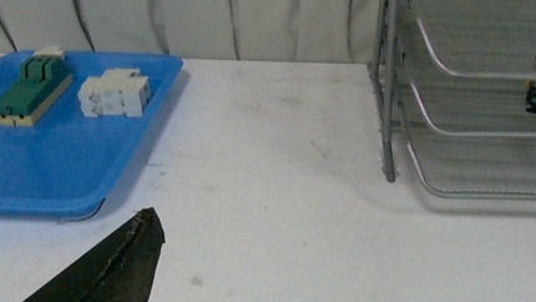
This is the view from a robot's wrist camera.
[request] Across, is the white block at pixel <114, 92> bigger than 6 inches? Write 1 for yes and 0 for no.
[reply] 0
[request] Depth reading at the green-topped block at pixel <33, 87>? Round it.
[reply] 24 inches
